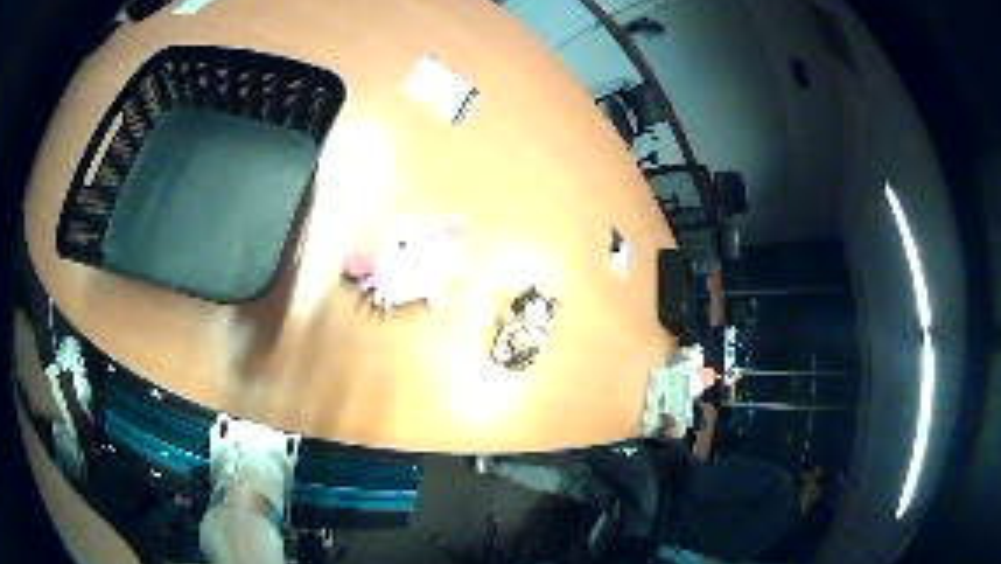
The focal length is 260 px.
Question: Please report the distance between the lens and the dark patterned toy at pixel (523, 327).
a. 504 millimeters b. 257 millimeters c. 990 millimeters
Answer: a. 504 millimeters

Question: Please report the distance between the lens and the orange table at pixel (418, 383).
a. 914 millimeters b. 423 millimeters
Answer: b. 423 millimeters

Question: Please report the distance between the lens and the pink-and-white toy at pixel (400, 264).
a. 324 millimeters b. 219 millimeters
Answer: a. 324 millimeters

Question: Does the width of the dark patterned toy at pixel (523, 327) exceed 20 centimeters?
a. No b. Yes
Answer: a. No

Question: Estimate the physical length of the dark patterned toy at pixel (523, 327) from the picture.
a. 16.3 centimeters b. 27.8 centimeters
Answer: a. 16.3 centimeters

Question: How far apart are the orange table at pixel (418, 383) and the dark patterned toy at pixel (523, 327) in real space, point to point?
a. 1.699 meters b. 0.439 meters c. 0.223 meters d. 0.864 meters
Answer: c. 0.223 meters

